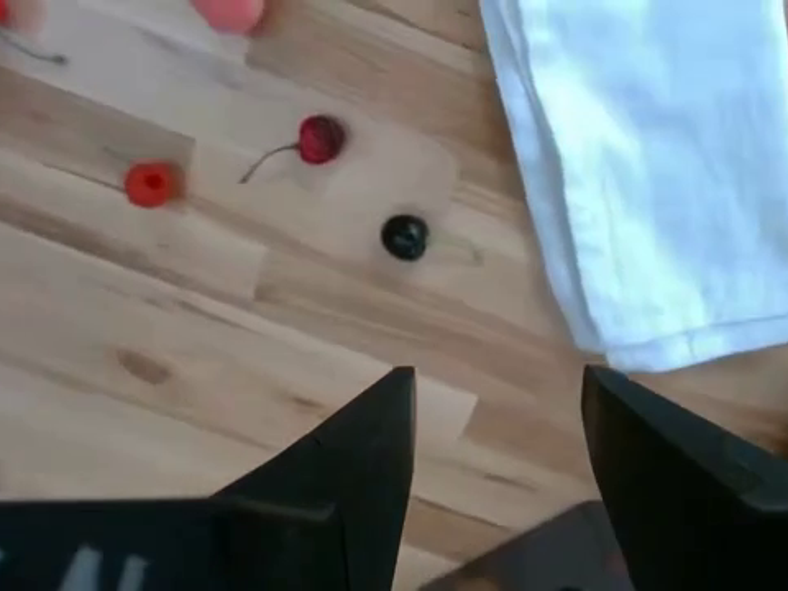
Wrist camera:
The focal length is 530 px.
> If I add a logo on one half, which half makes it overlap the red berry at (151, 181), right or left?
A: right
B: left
B
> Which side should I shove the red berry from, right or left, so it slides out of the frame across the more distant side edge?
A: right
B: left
B
